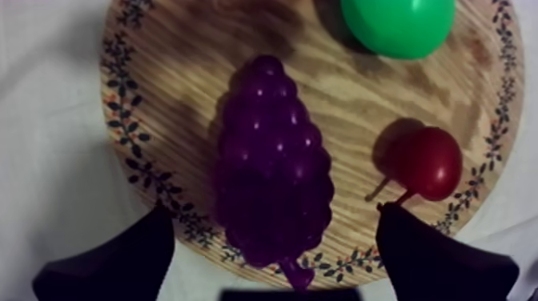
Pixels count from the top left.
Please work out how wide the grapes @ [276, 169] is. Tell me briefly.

Around 0.061 m across.

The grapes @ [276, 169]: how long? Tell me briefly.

It's about 0.108 m long.

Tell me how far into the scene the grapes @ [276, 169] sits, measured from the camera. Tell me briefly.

0.156 m from the camera.

